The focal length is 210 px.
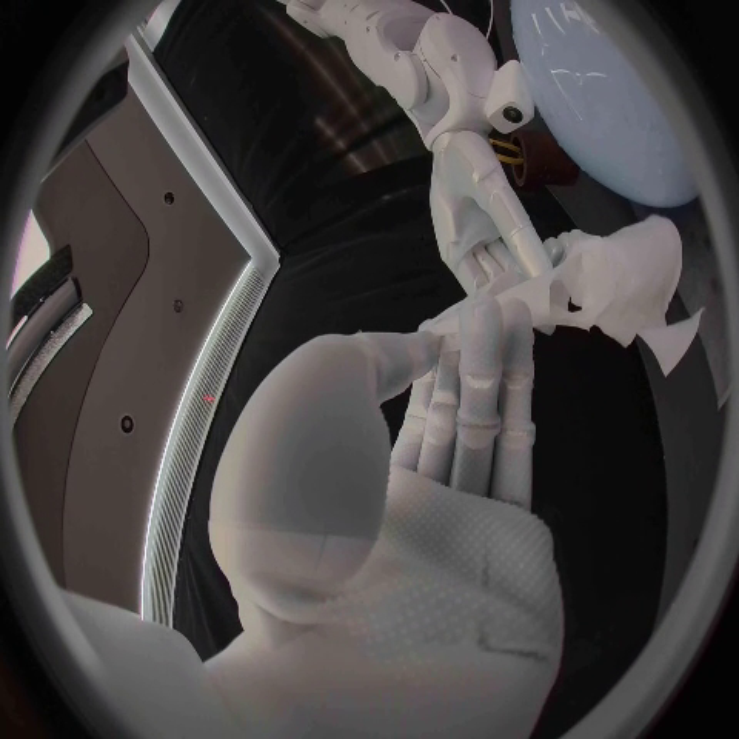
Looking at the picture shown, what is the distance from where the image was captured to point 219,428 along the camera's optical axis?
99.1cm

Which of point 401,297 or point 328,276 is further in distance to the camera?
point 328,276

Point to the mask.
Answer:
(619, 285)

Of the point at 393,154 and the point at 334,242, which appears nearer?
the point at 393,154

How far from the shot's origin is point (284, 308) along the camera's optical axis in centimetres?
118.4

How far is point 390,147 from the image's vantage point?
887 millimetres

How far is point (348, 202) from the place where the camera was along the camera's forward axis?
1136mm

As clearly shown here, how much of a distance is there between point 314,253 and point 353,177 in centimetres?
48.7

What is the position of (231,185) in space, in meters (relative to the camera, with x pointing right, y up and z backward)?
(-0.978, 1.030, -1.048)

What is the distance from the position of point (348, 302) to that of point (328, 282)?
0.24m

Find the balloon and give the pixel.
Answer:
[616, 94]

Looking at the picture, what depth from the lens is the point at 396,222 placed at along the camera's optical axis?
1.05 meters

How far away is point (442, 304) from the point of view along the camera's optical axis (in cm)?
70.6

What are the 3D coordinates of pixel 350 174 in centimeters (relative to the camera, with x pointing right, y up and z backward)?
(-12.8, 89.4, -99.9)

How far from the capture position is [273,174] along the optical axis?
1023 millimetres

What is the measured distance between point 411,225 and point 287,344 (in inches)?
31.91

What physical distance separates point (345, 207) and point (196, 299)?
40.41 inches

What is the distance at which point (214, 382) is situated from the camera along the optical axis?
108.8 centimetres
